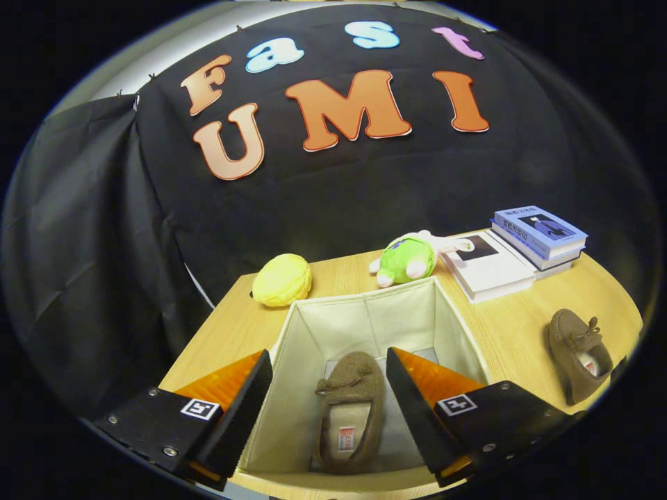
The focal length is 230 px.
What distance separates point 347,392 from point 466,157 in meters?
0.814

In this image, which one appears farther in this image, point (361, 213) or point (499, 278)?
point (361, 213)

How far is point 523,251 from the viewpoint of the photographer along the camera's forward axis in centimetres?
40.6

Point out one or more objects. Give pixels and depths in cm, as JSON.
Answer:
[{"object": "storage box", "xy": [364, 310], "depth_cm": 27.9}, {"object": "wooden desk", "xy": [240, 326], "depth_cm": 51.9}]

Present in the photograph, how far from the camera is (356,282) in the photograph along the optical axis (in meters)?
0.583

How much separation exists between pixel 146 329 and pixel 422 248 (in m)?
1.007

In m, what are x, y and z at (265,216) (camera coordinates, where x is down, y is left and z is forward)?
(-0.141, 0.245, 0.786)

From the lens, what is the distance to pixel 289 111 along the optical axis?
1.982ft

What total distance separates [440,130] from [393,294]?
0.671 meters

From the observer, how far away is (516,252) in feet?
1.408

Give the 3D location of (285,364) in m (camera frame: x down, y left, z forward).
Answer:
(0.138, 0.051, 0.209)

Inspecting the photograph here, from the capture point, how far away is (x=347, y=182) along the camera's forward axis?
0.708 meters

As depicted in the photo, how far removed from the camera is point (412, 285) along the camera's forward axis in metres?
0.256

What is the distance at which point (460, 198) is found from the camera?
688 mm

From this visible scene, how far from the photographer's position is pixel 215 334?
0.499m

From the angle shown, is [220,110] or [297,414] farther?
[220,110]

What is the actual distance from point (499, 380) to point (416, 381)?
266 millimetres

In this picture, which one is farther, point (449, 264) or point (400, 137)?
point (400, 137)
